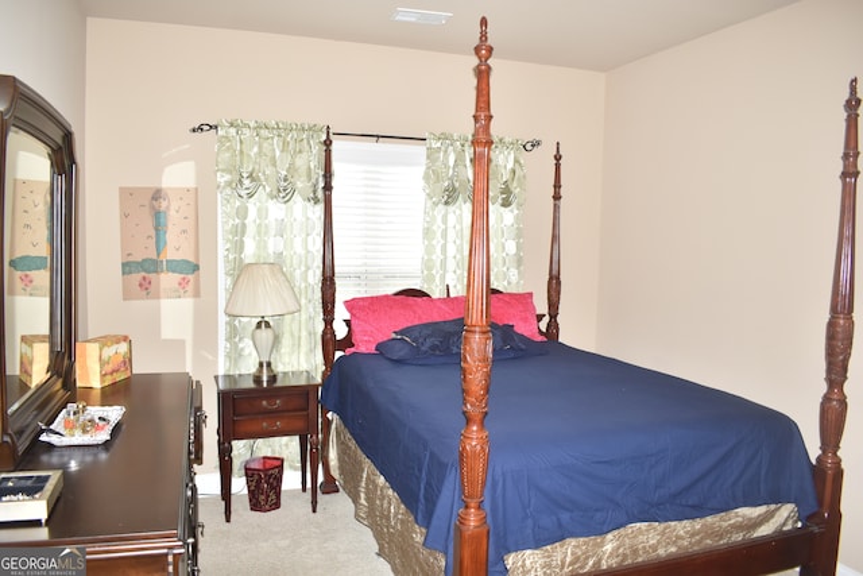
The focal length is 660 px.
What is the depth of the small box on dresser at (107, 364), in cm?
236.3
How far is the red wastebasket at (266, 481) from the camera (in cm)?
346.1
